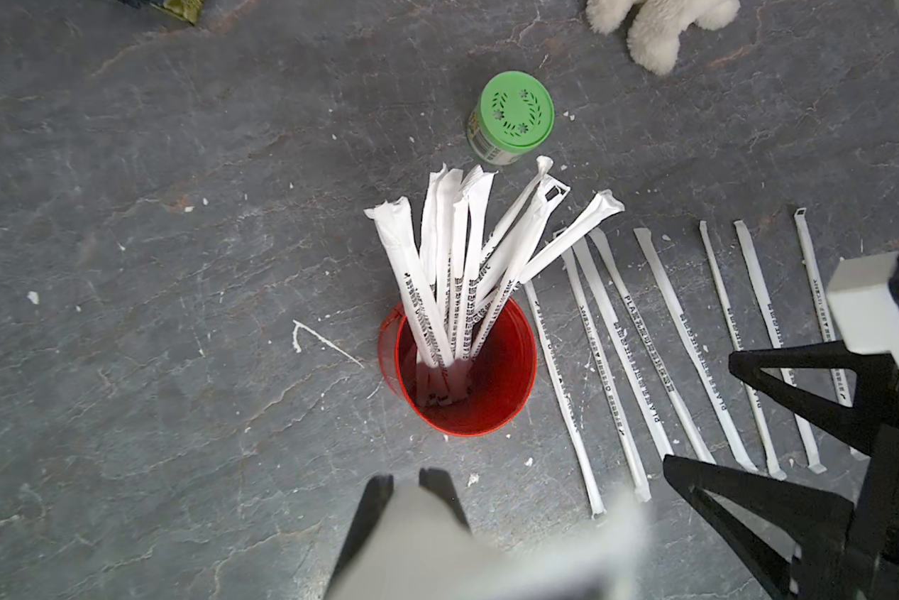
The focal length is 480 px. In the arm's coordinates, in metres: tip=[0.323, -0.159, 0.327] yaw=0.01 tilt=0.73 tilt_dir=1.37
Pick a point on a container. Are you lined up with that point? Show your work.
Container: at (505, 364)
Going straight down, the gripper lands at: (408, 505)
Error right in the picture ≈ 0.113 m
Error up in the picture ≈ 0.023 m
Picture right, in the arm's axes = (cos(yaw), sin(yaw)) = (cos(0.01), sin(0.01)) = (1.000, 0.010)
Picture up, in the arm's axes = (-sin(yaw), cos(yaw)) = (-0.010, 1.000)
Move = error right × picture right + error up × picture up = 0.113 × (1.000, 0.010) + 0.023 × (-0.010, 1.000) = (0.113, 0.024) m
Goal = tip + move = (0.323, -0.159) + (0.113, 0.024) = (0.436, -0.135) m
Length of the move = √(0.113² + 0.024²) = 0.116 m
Lined up (within 0.02 m)? 0.116 ≥ 0.02, so no
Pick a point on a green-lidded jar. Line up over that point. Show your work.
Green-lidded jar: at (510, 121)
Going straight down, the gripper lands at: (408, 505)
Error right in the picture ≈ 0.137 m
Error up in the picture ≈ 0.213 m
Picture right, in the arm's axes = (cos(yaw), sin(yaw)) = (cos(0.01), sin(0.01)) = (1.000, 0.010)
Picture up, in the arm's axes = (-sin(yaw), cos(yaw)) = (-0.010, 1.000)
Move = error right × picture right + error up × picture up = 0.137 × (1.000, 0.010) + 0.213 × (-0.010, 1.000) = (0.135, 0.214) m
Goal = tip + move = (0.323, -0.159) + (0.135, 0.214) = (0.458, 0.055) m
Length of the move = √(0.135² + 0.214²) = 0.253 m
Lined up before moving (within 0.02 m)? 0.253 ≥ 0.02, so no
